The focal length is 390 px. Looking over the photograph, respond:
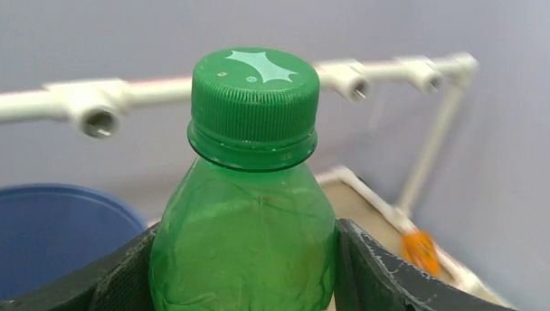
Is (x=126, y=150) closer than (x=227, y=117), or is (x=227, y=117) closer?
(x=227, y=117)

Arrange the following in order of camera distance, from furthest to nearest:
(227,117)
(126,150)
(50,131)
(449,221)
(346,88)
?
1. (449,221)
2. (126,150)
3. (50,131)
4. (346,88)
5. (227,117)

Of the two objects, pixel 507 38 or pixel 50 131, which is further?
pixel 507 38

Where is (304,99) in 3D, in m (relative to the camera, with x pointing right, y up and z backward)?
(0.007, 0.013, -0.090)

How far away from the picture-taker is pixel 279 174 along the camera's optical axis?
0.098 metres

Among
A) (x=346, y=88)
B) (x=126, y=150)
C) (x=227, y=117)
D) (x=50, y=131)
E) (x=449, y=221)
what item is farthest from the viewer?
(x=449, y=221)

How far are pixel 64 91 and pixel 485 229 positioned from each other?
2.581ft

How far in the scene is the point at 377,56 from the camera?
869 mm

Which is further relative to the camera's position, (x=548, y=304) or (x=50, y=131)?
(x=548, y=304)

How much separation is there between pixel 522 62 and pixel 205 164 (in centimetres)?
74.4

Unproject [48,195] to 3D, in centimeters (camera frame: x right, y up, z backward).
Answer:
(-24.0, -4.3, -41.0)

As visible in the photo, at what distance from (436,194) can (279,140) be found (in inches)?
34.04

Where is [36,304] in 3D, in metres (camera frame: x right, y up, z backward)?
(-0.044, -0.027, -0.071)

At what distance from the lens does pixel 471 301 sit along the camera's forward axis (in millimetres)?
72

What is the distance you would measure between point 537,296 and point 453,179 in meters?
0.265

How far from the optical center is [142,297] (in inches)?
4.01

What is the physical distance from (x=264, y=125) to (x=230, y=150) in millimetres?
11

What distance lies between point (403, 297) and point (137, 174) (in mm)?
670

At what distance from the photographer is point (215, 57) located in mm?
97

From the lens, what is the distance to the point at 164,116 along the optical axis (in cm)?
66.0

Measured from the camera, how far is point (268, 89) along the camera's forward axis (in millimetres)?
86

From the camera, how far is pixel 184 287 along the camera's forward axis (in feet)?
0.338

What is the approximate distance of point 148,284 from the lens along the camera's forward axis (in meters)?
0.108
